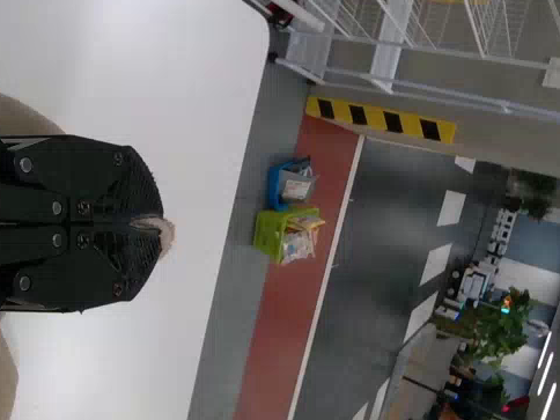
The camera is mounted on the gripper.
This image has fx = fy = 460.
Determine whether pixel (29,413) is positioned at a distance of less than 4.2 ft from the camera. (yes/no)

Yes.

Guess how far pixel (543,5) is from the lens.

6.1 ft.

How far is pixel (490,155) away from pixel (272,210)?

3.7 ft.

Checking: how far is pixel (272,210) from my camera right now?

7.8 ft.

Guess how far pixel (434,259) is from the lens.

23.2 ft.

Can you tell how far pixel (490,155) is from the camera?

7.2 ft.

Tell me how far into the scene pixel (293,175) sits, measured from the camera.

7.5 ft.

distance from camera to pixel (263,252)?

7.6 ft.

